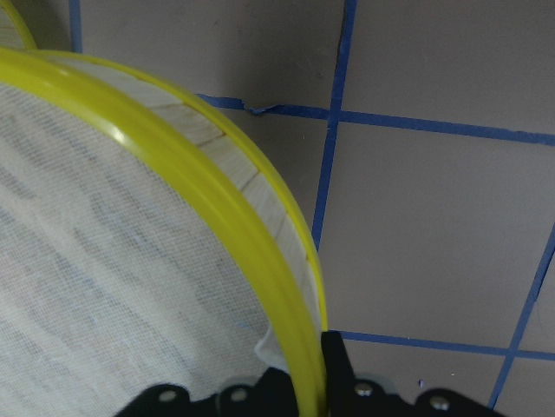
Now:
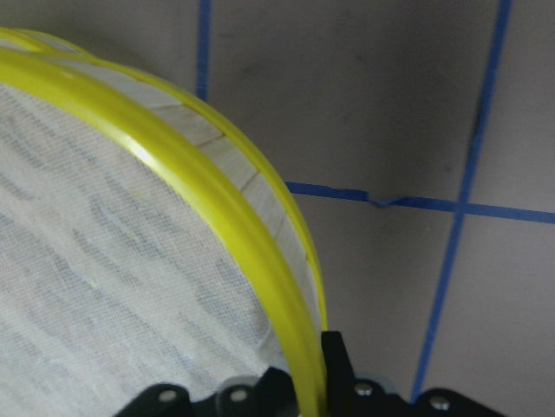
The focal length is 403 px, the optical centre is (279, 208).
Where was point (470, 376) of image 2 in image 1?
[356, 286]
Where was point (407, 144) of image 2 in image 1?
[277, 50]
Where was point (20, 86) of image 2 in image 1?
moved
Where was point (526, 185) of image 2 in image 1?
[395, 92]
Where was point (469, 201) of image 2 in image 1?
[341, 108]
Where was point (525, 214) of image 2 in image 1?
[396, 121]
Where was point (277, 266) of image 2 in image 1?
moved
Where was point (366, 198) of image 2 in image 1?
[242, 106]
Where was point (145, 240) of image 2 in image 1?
moved
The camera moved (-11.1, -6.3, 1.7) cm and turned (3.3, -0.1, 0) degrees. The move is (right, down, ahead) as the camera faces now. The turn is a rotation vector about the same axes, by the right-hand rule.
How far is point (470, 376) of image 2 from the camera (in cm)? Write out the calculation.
Match in image 1: (356, 286)
Lens distortion: small
Corrected for the turn = (356, 286) rotated by (-3.3, 0.1, 0) degrees = (358, 310)
Shift in x = 358 - 470 = -112 px
Pixels from centre = 358 - 279 = 79 px
Depth = (focal length × move right - pixels from centre × move ahead) / shift = (403 × (-11.1) - 79 × 1.7) / (-112) = (-4473.3 - 134.3) / (-112) = -4607.6 / (-112) = 41.1 cm
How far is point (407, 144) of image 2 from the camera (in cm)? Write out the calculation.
Match in image 1: (277, 50)
Lens distortion: small
Corrected for the turn = (277, 50) rotated by (-3.3, 0.1, 0) degrees = (278, 76)
Shift in x = 278 - 407 = -129 px
Pixels from centre = 278 - 279 = -1 px
Depth = (focal length × move right - pixels from centre × move ahead) / shift = (403 × (-11.1) - (-1) × 1.7) / (-129) = (-4473.3 - (-1.7)) / (-129) = -4471.6 / (-129) = 34.7 cm
